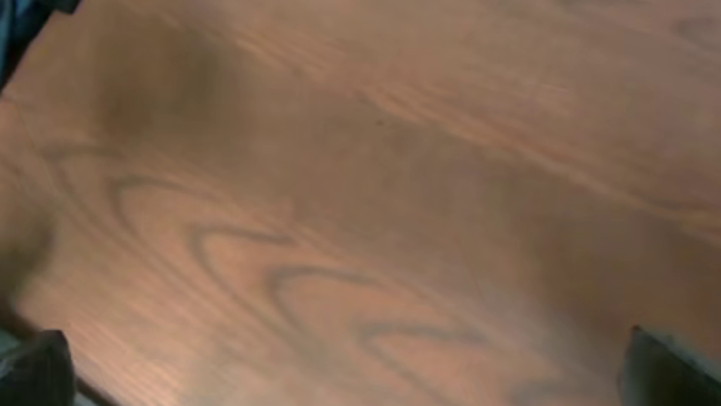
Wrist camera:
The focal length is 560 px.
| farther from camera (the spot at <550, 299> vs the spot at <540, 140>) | the spot at <540, 140> |
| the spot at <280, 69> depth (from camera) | 65.2 cm |
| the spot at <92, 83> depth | 66.1 cm |
